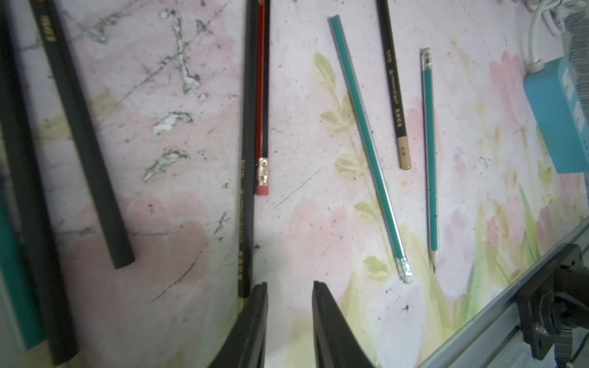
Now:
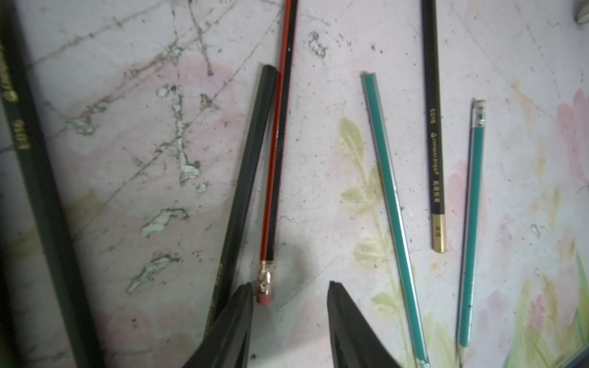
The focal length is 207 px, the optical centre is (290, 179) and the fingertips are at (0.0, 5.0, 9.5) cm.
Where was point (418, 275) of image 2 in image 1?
[391, 190]
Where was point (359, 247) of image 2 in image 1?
[339, 160]
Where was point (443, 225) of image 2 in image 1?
[407, 146]
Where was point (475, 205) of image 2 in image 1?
[431, 133]
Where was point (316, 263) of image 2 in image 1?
[304, 171]
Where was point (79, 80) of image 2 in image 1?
out of view
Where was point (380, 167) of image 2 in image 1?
[351, 95]
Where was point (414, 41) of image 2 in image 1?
out of view
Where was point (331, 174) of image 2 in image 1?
[310, 97]
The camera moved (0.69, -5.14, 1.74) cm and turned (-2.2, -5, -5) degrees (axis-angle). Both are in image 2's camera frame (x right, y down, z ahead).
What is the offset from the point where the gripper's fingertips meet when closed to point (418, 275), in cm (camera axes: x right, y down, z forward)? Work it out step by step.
Match in image 1: (391, 190)
Lens distortion: small
With the camera's turn undone = (391, 190) rotated by (2.2, 5, 5) degrees = (413, 192)
Disparity in y = 192 - 275 = -83 px
Pixels from centre = 192 - 179 = 13 px
Depth = (focal length * move down - pixels from centre * move ahead) / disparity = (207 * (-5.14) - 13 * 1.74) / (-83) = (-1063.98 - 22.62) / (-83) = -1086.6 / (-83) = 13.1 cm
Right of the camera ≈ 8.2 cm
Down from the camera ≈ 5.7 cm
From the fingertips = (right, down, depth) - fingertips = (8.2, 5.7, 13.1) - (0.0, 5.0, 9.5) = (8.2, 0.7, 3.6) cm
Between the fingers? no
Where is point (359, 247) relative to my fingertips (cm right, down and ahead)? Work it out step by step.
Match in image 1: (339, 160)
Lens distortion: small
With the camera's turn undone = (339, 160) rotated by (2.2, 5, 5) degrees = (361, 157)
Disparity in y = 157 - 247 = -90 px
Pixels from centre = 157 - 179 = -22 px
Depth = (focal length * move down - pixels from centre * move ahead) / disparity = (207 * (-5.14) - (-22) * 1.74) / (-90) = (-1063.98 - (-38.28)) / (-90) = -1025.7 / (-90) = 11.4 cm
Right of the camera ≈ 3.8 cm
Down from the camera ≈ 3.5 cm
From the fingertips = (right, down, depth) - fingertips = (3.8, 3.5, 11.4) - (0.0, 5.0, 9.5) = (3.8, -1.5, 1.9) cm
Between the fingers? no
